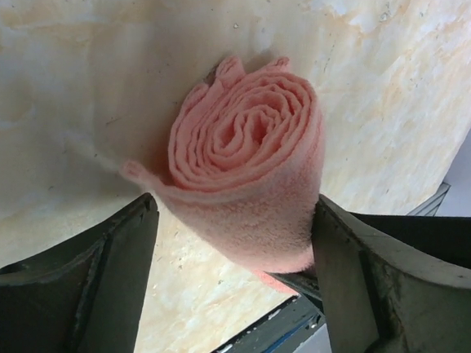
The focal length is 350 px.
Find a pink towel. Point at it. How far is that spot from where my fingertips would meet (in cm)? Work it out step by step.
Where the fingertips would meet: pixel (231, 203), depth: about 14.9 cm
Pink towel: pixel (246, 143), depth: about 13.0 cm
Forward = object depth - fingertip depth = 13.0 - 14.9 = -1.9 cm
Right of the fingertips: about 0.5 cm
Down from the fingertips: about -2.5 cm
Distance = sqrt(forward^2 + right^2 + down^2) = sqrt((-1.9)^2 + 0.5^2 + (-2.5)^2) = 3.2 cm
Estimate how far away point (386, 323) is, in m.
0.07
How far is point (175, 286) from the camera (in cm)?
20.2
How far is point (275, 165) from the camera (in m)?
0.12
